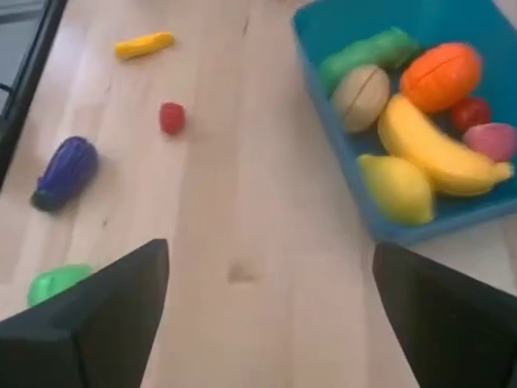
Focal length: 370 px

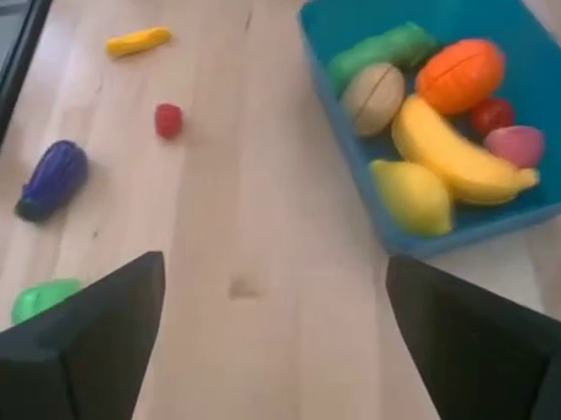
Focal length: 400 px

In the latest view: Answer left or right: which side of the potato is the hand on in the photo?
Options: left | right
left
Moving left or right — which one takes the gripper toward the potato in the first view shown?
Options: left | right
right
